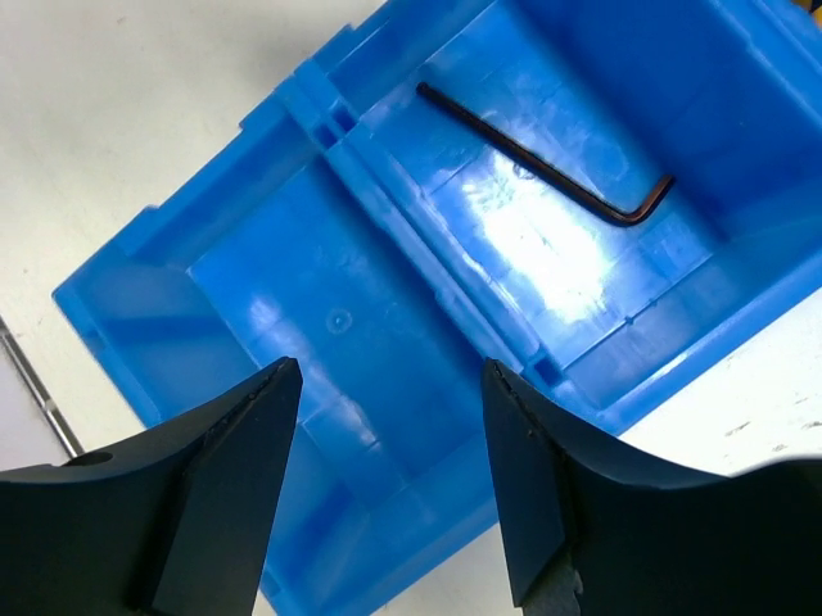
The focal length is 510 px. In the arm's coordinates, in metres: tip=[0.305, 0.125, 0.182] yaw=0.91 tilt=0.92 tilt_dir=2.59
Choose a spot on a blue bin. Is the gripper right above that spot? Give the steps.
Blue bin: at (357, 240)
Spot straight below the gripper: (438, 349)
Gap right in the picture ≈ -0.053 m
Gap up in the picture ≈ 0.069 m
Picture right, in the arm's axes = (cos(yaw), sin(yaw)) = (cos(0.91), sin(0.91)) = (0.614, 0.790)
Picture up, in the arm's axes = (-sin(yaw), cos(yaw)) = (-0.790, 0.614)
Move = gap right · picture right + gap up · picture up = -0.053 · (0.614, 0.790) + 0.069 · (-0.790, 0.614) = (-0.087, 0.000) m
Goal = tip + move = (0.305, 0.125) + (-0.087, 0.000) = (0.218, 0.125) m
Length of the move = √((-0.087)² + 0.000²) = 0.087 m
Lined up (within 0.02 m)? 0.087 ≥ 0.02, so no
